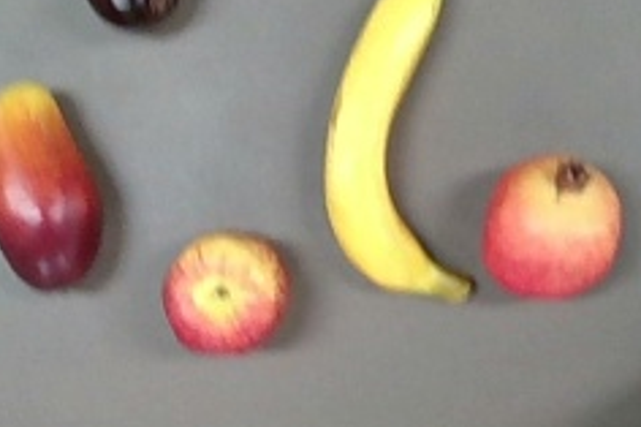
The apple located at (552, 227) is approximately 0.072 metres in width.
The camera sees the banana at a depth of 0.599 metres.
